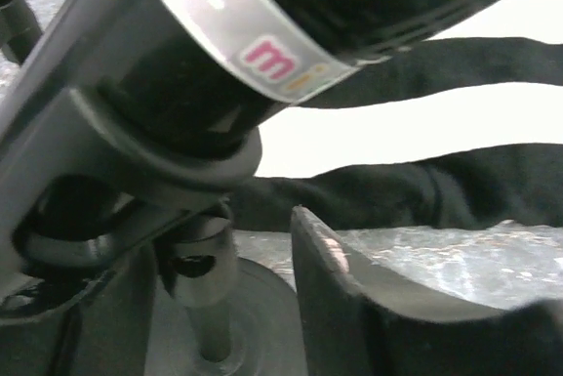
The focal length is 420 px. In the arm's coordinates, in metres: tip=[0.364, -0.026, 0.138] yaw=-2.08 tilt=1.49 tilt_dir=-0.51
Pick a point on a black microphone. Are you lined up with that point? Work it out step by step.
Black microphone: pixel (36, 216)
Going straight down, the gripper lands at: (232, 307)
Gap right in the image ≈ -0.032 m
Gap up in the image ≈ -0.033 m (measured in the arm's xy plane; from this camera angle, the point appears above the landing spot)
Image right, in the arm's axes = (cos(yaw), sin(yaw)) = (cos(-2.08), sin(-2.08)) = (-0.487, -0.873)
Image up, in the arm's axes = (-sin(yaw), cos(yaw)) = (0.873, -0.487)
Move = gap right * image right + gap up * image up = -0.032 * (-0.487, -0.873) + (-0.033) * (0.873, -0.487) = (-0.013, 0.044) m
Target = tip + move = (0.364, -0.026) + (-0.013, 0.044) = (0.351, 0.018) m
Length of the move = sqrt((-0.013)^2 + 0.044^2) = 0.046 m
Lined up (within 0.02 m)? 0.046 >= 0.02, so no
